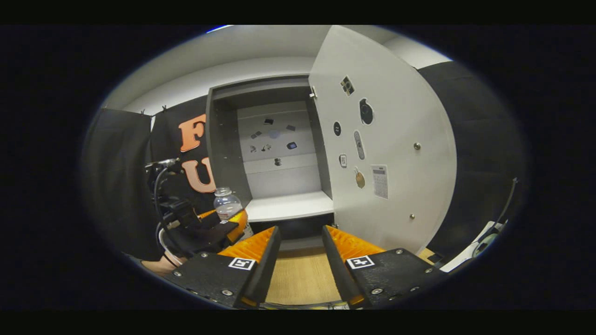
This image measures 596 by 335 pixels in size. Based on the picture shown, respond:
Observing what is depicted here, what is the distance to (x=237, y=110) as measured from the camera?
27.88 inches

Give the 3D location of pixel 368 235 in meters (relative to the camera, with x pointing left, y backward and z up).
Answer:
(-0.150, -0.270, -0.159)

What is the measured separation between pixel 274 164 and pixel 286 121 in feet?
0.904

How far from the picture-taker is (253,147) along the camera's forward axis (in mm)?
760

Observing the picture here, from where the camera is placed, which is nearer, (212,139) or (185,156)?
(212,139)

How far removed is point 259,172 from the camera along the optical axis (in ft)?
2.560

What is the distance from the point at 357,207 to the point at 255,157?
2.010 ft

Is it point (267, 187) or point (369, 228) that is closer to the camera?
point (369, 228)

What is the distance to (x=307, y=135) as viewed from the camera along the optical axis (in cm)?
80.5

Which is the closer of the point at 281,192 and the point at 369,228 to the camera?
the point at 369,228

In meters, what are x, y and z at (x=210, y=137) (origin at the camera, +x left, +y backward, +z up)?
(0.279, -0.397, 0.120)

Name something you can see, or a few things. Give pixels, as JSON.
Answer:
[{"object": "open door", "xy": [386, 139]}]

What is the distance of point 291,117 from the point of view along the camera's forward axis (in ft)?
2.546

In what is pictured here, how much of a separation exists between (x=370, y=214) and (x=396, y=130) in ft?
0.615

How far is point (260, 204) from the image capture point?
2.226 feet

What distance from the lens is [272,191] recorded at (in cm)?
80.4

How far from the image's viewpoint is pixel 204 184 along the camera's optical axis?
81.4cm

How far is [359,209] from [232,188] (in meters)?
0.463
